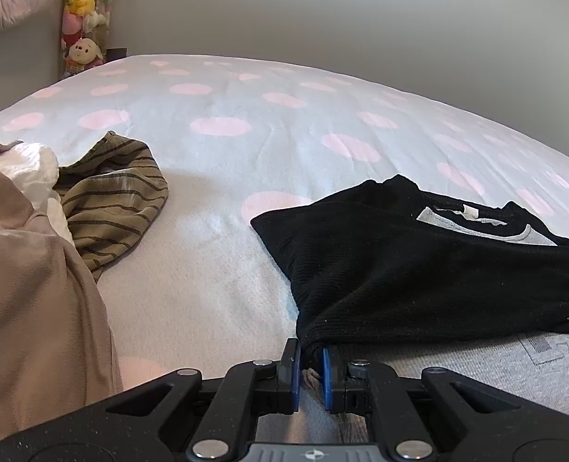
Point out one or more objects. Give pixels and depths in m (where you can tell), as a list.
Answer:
- tan garment (9, 290)
- tall clear tube (81, 11)
- bed (228, 109): 0.438 m

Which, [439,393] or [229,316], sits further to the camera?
[229,316]

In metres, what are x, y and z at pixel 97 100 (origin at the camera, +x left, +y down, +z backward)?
(0.286, -0.204, -0.446)

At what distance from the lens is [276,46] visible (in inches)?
62.43

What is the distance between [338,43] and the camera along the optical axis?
5.140 ft

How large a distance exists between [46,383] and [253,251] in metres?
0.14

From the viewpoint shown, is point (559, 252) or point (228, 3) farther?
point (228, 3)

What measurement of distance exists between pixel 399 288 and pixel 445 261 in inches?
2.07

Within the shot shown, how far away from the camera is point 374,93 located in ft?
2.46

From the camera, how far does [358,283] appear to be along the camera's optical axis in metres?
0.18

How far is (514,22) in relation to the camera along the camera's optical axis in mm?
1380

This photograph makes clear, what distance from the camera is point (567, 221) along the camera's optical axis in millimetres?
400

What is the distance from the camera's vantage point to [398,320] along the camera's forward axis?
163 millimetres

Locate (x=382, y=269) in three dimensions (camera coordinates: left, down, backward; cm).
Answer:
(-5.5, 2.1, -19.1)

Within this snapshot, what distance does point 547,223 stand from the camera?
1.204 feet

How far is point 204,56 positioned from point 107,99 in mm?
539

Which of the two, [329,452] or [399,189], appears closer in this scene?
[329,452]

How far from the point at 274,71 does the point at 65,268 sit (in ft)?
2.39
